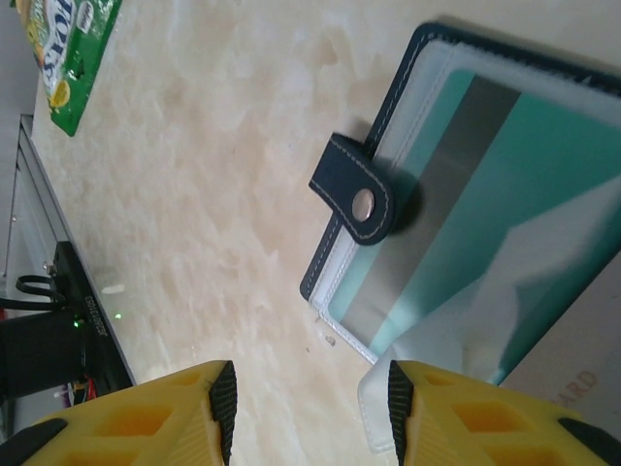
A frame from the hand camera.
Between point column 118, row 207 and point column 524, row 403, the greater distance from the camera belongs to point column 118, row 207.
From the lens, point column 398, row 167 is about 4.7 inches away.
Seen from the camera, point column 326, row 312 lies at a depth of 5.9 inches.
